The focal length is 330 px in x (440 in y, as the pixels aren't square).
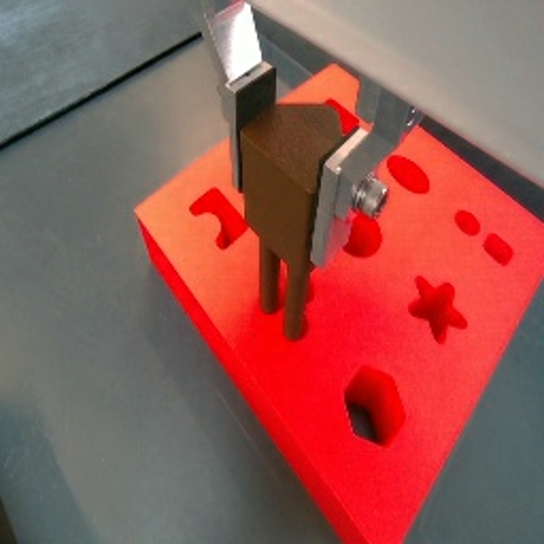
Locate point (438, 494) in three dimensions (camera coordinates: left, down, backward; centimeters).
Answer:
(-11.4, 10.9, -21.7)

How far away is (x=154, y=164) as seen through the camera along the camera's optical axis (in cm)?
33.3

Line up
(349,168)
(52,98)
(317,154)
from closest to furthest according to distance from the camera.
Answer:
1. (349,168)
2. (317,154)
3. (52,98)

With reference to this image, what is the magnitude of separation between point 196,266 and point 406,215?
159 mm

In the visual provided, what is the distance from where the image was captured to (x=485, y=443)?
0.231 m

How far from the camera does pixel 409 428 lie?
185 millimetres

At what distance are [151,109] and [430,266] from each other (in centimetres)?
30.9

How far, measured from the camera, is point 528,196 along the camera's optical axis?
296 millimetres

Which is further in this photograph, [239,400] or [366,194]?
[239,400]

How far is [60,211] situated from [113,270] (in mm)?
77

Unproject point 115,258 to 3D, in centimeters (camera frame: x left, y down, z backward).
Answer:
(12.9, -1.0, -28.5)

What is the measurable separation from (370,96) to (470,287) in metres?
0.176

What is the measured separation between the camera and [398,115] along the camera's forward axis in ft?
0.302

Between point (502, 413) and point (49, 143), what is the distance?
445 mm

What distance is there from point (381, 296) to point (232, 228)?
0.382 feet

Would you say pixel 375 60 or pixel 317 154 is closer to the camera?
pixel 375 60

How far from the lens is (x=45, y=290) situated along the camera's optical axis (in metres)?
0.269

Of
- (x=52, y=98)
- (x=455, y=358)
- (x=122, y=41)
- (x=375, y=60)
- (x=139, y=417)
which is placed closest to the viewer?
(x=375, y=60)

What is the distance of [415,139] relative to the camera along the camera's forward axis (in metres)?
0.288

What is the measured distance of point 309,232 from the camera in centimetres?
12.6

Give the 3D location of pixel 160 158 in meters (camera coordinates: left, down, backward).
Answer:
(0.107, -0.088, -0.337)

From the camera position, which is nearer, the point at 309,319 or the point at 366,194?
the point at 366,194

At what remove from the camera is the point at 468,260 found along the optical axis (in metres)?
0.236
